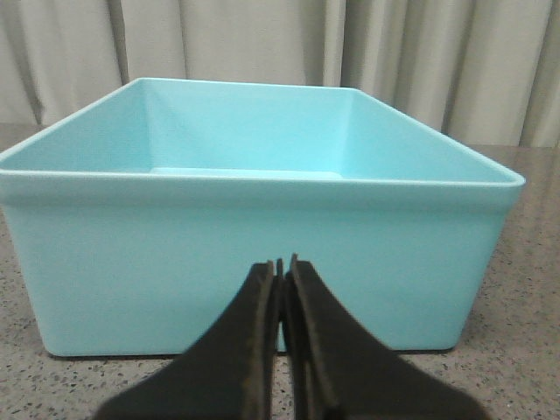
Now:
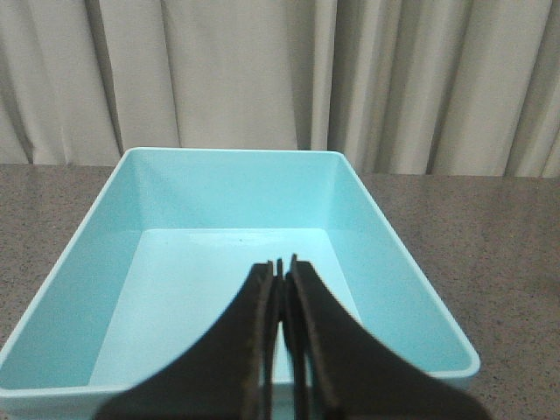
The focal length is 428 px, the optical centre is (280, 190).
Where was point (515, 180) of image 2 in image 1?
[531, 149]
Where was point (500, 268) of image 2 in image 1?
[525, 205]
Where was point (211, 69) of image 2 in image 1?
[222, 26]
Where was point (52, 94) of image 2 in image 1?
[64, 50]
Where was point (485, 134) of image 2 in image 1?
[499, 99]
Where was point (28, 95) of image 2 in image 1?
[39, 51]
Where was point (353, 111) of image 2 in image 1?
[364, 74]
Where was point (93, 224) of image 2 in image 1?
[101, 114]
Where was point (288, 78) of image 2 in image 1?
[299, 36]
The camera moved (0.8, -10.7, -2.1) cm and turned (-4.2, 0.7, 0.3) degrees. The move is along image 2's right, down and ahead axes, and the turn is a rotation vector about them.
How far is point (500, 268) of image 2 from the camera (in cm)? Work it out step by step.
Same point in image 1: (525, 205)
Lens distortion: small
Without the rotation = (525, 205) rotated by (4.2, -0.7, -0.3) degrees = (518, 172)
Shift in y = 172 - 268 = -96 px
Pixels from centre = 172 - 190 = -18 px
Depth = (focal length · move down - pixels from centre · move ahead) / shift = (428 · (-10.7) - (-18) · (-2.1)) / (-96) = (-4579.6 - 37.8) / (-96) = -4617.4 / (-96) = 48.1 cm
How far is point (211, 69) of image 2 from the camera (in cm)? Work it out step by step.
Same point in image 1: (222, 26)
Lens distortion: small
Without the rotation = (222, 26) rotated by (4.2, -0.7, -0.3) degrees = (214, -11)
Shift in y = -11 - 69 = -80 px
Pixels from centre = -11 - 190 = -201 px
Depth = (focal length · move down - pixels from centre · move ahead) / shift = (428 · (-10.7) - (-201) · (-2.1)) / (-80) = (-4579.6 - 422.1) / (-80) = -5001.7 / (-80) = 62.5 cm
